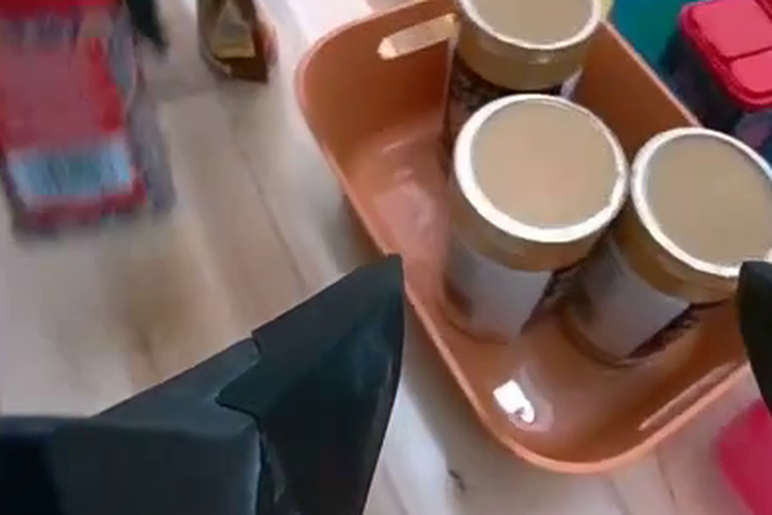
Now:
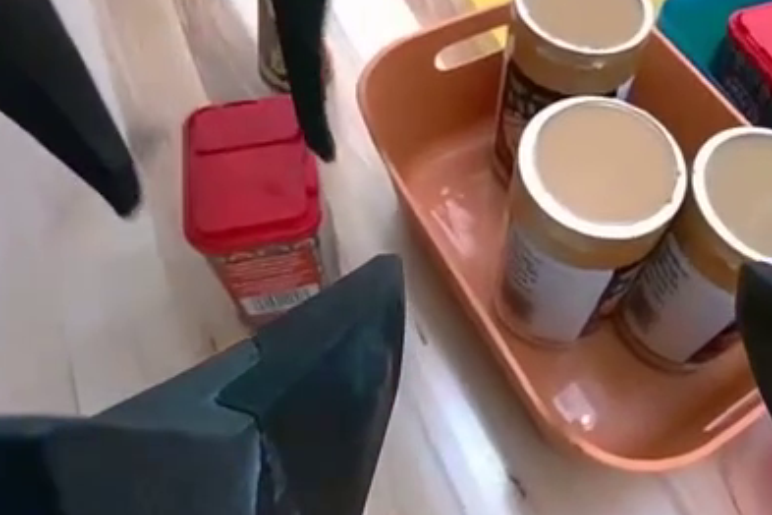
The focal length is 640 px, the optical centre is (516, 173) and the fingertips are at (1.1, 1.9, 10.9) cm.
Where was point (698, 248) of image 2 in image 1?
[636, 250]
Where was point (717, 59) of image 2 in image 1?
[669, 52]
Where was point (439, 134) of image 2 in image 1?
[383, 123]
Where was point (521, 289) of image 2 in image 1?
[462, 287]
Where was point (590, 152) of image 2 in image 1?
[528, 153]
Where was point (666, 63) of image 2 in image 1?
[615, 57]
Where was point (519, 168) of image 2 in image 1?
[455, 170]
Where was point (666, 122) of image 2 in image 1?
[609, 121]
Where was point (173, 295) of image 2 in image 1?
[106, 297]
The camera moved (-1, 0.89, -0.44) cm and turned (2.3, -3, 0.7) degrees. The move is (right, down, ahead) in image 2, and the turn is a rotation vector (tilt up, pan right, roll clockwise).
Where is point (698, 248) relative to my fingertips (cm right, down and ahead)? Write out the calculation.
Match in image 1: (636, 250)
Lens distortion: small
With the camera's turn undone = (636, 250) rotated by (-2.3, 3, -0.7) degrees = (673, 276)
Disparity in y = 276 - 248 = 28 px
Pixels from centre = 276 - 173 = 103 px
Depth = (focal length * move down - pixels from centre * move ahead) / disparity = (640 * 0.89 - 103 * (-0.44)) / 28 = (569.6 - (-45.32)) / 28 = 614.92 / 28 = 22.0 cm
Right of the camera = (x - centre x) * depth / focal length = (698 - 516) * 22.0 / 640 = 6.3 cm
Down from the camera = (y - centre y) * depth / focal length = (248 - 173) * 22.0 / 640 = 2.6 cm
From the fingertips = (right, down, depth) - fingertips = (6.3, 2.6, 22.0) - (1.1, 1.9, 10.9) = (5.2, 0.7, 11.1) cm
Is that point where the fingertips would close? no
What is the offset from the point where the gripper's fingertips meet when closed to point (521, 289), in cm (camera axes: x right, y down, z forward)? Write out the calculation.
Match in image 1: (462, 287)
Lens distortion: small
With the camera's turn undone = (462, 287) rotated by (-2.3, 3, -0.7) degrees = (497, 314)
Disparity in y = 314 - 289 = 25 px
Pixels from centre = 314 - 173 = 141 px
Depth = (focal length * move down - pixels from centre * move ahead) / disparity = (640 * 0.89 - 141 * (-0.44)) / 25 = (569.6 - (-62.04)) / 25 = 631.64 / 25 = 25.3 cm
Right of the camera = (x - centre x) * depth / focal length = (521 - 516) * 25.3 / 640 = 0.2 cm
Down from the camera = (y - centre y) * depth / focal length = (289 - 173) * 25.3 / 640 = 4.6 cm
From the fingertips = (right, down, depth) - fingertips = (0.2, 4.6, 25.3) - (1.1, 1.9, 10.9) = (-0.9, 2.7, 14.4) cm
Is that point where the fingertips would close? no
